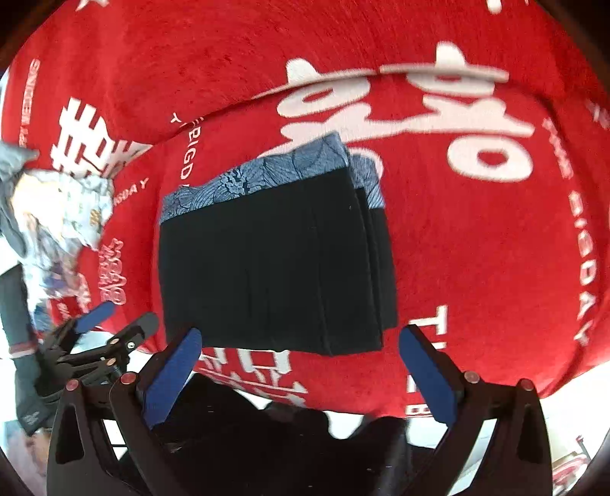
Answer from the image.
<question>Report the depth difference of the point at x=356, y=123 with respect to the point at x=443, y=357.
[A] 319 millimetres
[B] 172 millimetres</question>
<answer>[B]</answer>
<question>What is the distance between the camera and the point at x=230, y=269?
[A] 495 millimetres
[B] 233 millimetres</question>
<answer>[B]</answer>
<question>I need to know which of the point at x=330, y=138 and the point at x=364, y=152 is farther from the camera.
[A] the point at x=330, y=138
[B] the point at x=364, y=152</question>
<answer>[B]</answer>
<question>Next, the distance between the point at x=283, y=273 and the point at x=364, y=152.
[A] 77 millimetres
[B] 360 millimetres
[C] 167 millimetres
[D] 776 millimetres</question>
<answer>[C]</answer>
